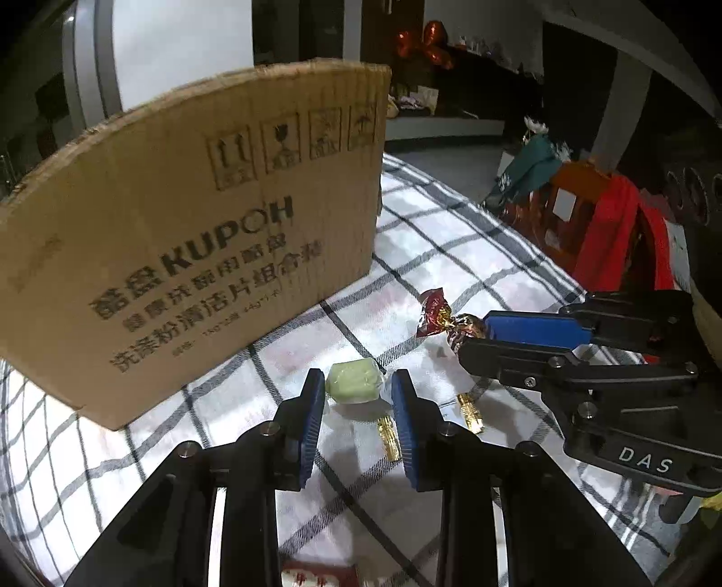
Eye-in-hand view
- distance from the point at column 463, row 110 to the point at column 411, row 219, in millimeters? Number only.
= 3000
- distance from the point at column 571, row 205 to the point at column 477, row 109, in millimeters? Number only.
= 2933
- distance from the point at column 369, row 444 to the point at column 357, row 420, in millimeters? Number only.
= 16
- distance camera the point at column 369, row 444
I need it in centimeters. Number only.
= 14.0
